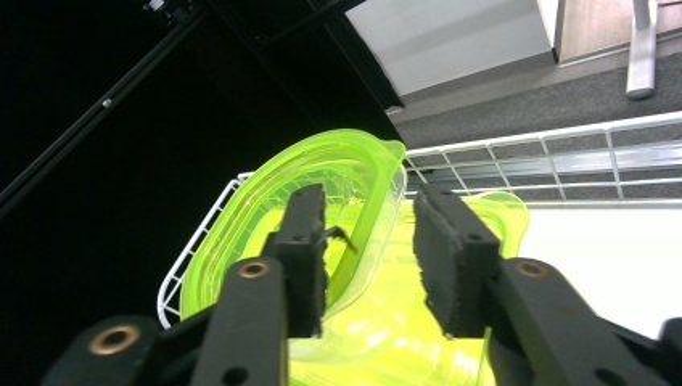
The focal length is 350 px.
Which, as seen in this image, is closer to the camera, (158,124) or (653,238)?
(653,238)

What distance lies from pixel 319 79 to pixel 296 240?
1.373 m

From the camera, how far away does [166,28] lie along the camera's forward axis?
3.606ft

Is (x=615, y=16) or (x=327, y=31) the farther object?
(x=615, y=16)

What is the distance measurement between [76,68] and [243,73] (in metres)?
0.499

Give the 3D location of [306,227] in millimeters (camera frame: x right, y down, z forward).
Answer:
(-8, 8, 81)

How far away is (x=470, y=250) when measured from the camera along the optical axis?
0.073m

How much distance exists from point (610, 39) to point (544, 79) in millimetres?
265

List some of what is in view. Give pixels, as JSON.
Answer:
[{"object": "tilted container", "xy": [369, 225]}]

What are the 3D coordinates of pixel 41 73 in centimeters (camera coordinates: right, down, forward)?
(-76.7, -30.6, 89.0)

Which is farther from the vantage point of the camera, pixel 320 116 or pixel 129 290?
pixel 320 116

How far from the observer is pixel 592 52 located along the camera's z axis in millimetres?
1370

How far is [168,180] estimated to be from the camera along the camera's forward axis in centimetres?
110.8

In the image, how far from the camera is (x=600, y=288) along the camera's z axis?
0.157 metres

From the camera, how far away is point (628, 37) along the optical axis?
131.6cm

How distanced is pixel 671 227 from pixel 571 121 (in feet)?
4.242

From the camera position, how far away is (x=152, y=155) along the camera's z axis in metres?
1.072

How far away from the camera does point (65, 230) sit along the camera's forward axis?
36.36 inches
